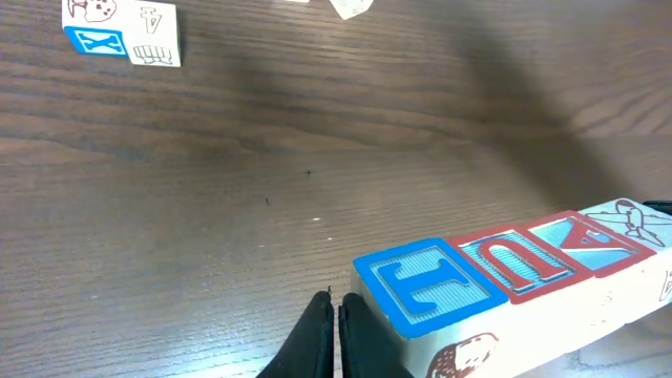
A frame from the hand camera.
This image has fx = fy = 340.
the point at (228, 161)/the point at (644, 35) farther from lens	The point at (644, 35)
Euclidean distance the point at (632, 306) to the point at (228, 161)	22.5 centimetres
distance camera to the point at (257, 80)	25.8 centimetres
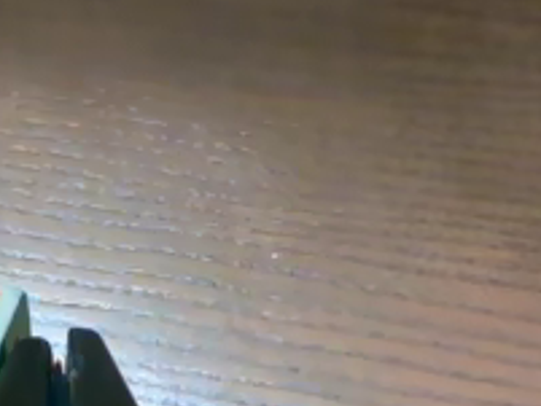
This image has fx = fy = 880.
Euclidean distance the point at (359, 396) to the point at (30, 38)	11.7 centimetres
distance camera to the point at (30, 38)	21.6 centimetres
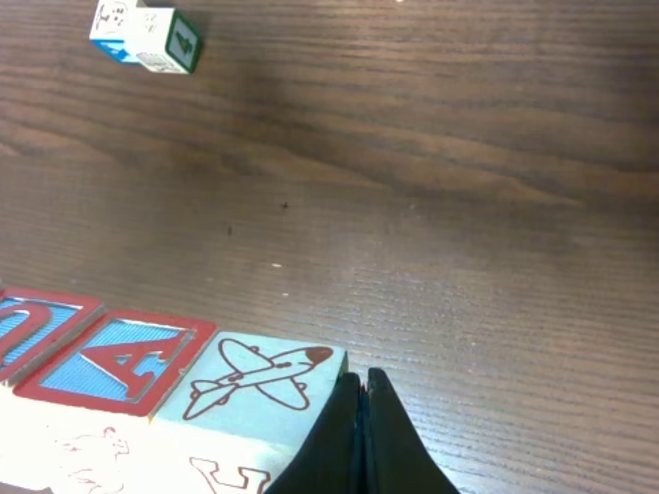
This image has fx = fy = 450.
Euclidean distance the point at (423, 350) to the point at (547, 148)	12.5 centimetres
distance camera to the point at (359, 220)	25.3 centimetres
